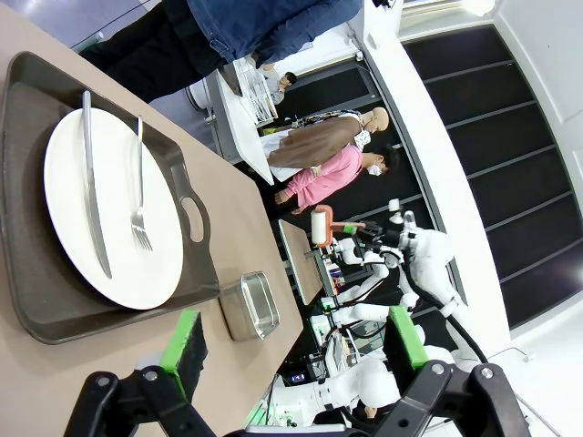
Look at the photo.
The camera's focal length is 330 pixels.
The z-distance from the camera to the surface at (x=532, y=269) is 3.98 metres.
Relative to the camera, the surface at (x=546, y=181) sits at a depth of 4.05 metres.
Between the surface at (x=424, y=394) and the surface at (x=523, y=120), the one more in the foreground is the surface at (x=424, y=394).
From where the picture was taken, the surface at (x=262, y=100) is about 2.01 metres away.
